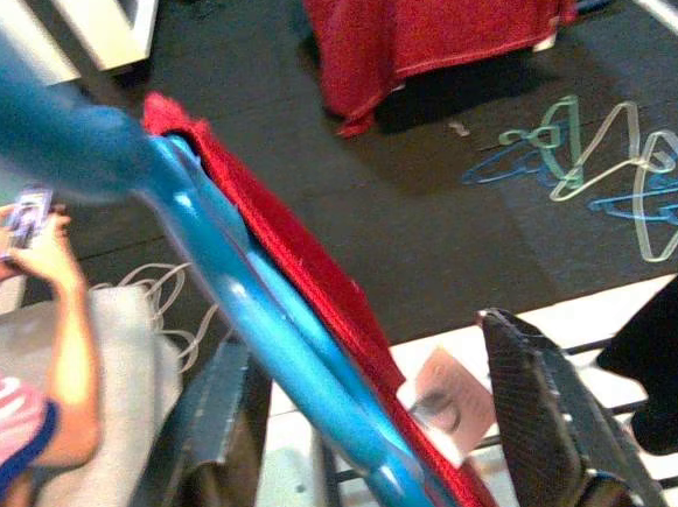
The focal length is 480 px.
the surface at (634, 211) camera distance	104.1 cm
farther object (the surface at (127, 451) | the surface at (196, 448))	The surface at (127, 451)
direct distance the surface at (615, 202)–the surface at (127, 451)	107.4 cm
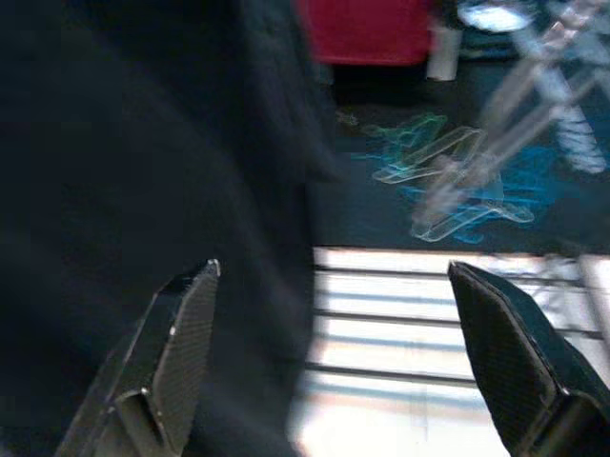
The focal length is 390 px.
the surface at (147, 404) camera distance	6.8 cm
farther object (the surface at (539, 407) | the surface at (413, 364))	The surface at (413, 364)
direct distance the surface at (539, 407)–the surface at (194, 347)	7.0 cm
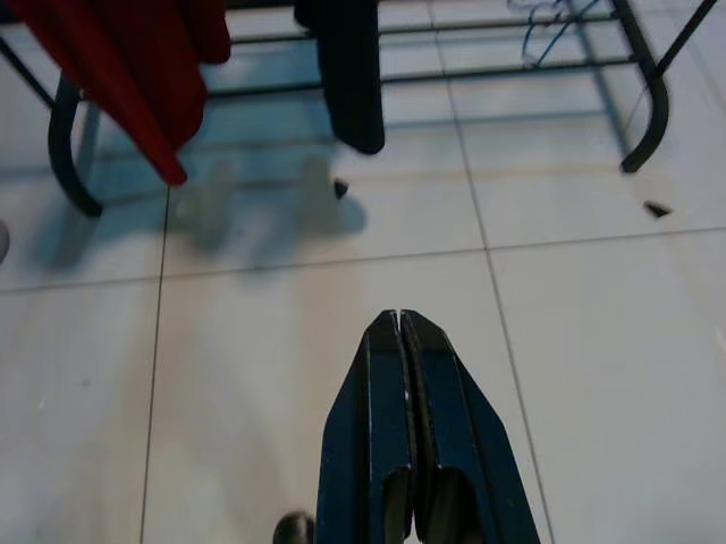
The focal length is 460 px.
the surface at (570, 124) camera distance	95.3 cm
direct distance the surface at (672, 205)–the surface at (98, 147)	112.9 cm
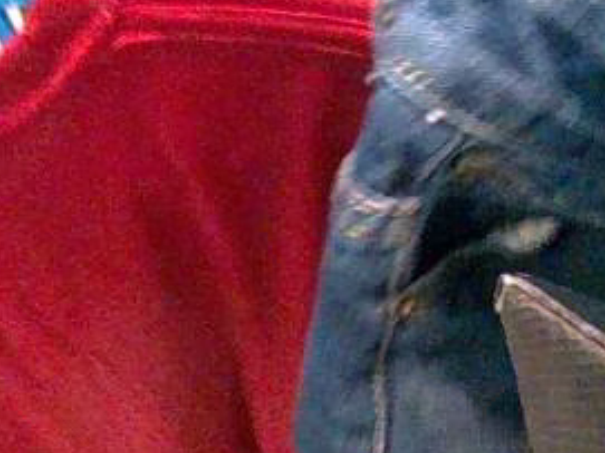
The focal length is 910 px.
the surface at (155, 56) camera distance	31.6 cm
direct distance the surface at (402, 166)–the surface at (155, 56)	11.7 cm
